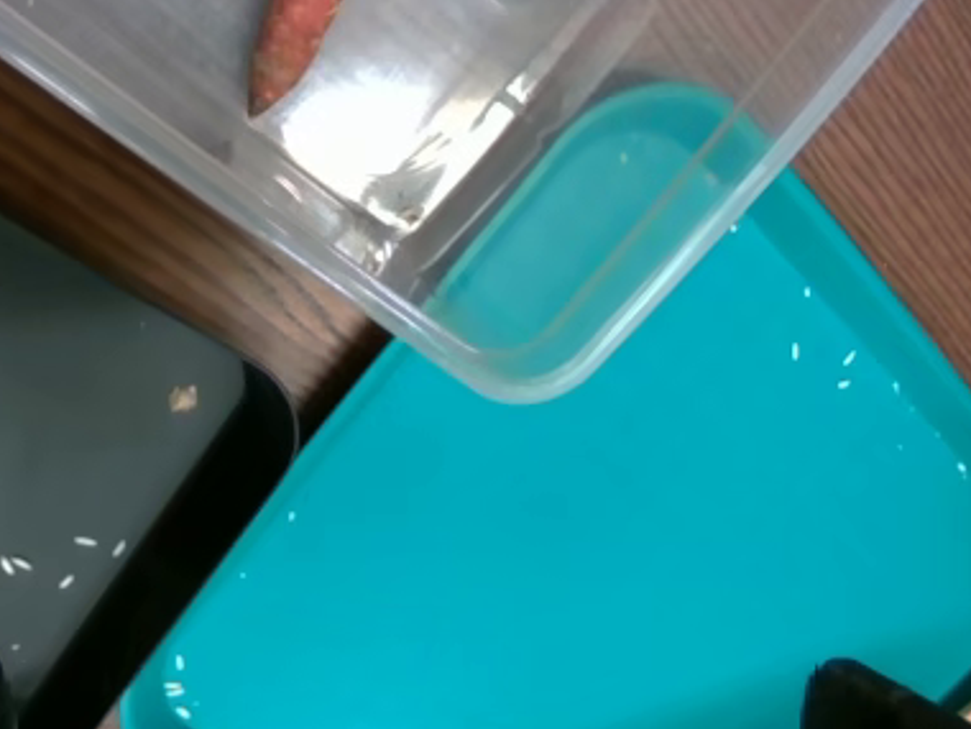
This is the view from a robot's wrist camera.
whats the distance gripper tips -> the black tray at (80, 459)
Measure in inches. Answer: I'd put it at 7.4 in.
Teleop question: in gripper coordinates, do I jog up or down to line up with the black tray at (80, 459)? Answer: You'd move down.
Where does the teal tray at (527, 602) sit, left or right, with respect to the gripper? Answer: Easy: right.
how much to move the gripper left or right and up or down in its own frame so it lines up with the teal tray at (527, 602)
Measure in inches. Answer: Move 1.9 in right and 5.8 in down.
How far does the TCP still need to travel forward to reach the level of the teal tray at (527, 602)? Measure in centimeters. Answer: 19.1 cm forward.
